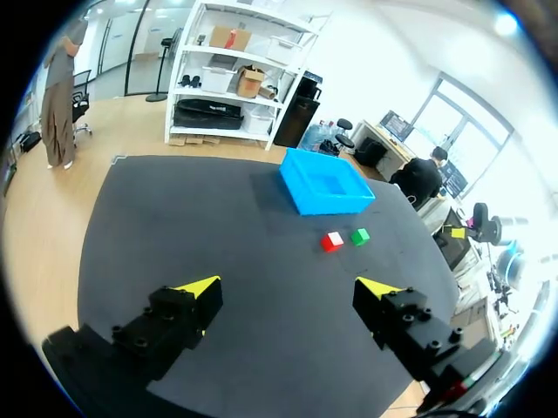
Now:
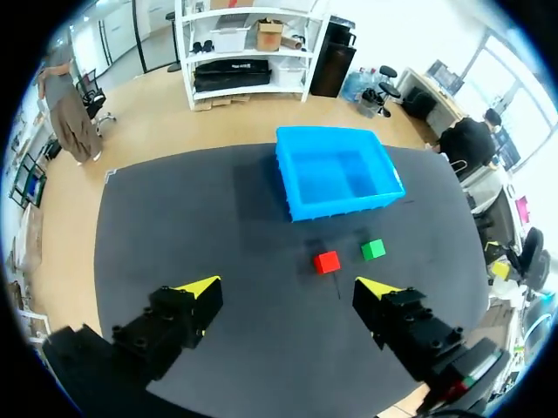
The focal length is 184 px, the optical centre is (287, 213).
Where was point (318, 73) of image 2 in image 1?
[283, 124]
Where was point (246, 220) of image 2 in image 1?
[265, 211]
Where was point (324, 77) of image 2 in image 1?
[287, 128]
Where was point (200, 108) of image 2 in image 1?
[173, 142]
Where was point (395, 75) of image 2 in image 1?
[350, 127]
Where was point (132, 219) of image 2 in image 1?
[148, 197]
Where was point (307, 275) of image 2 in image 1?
[319, 253]
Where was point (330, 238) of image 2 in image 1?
[329, 228]
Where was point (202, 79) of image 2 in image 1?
[183, 114]
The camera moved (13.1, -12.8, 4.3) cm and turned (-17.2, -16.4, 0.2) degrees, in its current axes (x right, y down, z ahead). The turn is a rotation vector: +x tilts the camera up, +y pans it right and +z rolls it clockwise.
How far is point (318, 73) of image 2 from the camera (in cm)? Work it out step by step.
Match in image 1: (283, 124)
Lens distortion: too large to triangulate
Depth by eye ≈ 142.7 cm
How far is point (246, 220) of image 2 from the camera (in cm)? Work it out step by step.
Match in image 1: (265, 211)
Lens distortion: small
Without the rotation = (265, 211) rotated by (17.2, 16.4, -0.2) degrees = (319, 153)
Parallax in x = 319 − 246 = 73 px
Pixels from centre = 319 − 287 = 32 px
Depth = (focal length × move right − pixels from centre × move ahead) ÷ parallax = (184 × 13.1 − 32 × 4.3) ÷ 73 = (2410.4 − 137.6) ÷ 73 = 2272.8 ÷ 73 = 31.1 cm
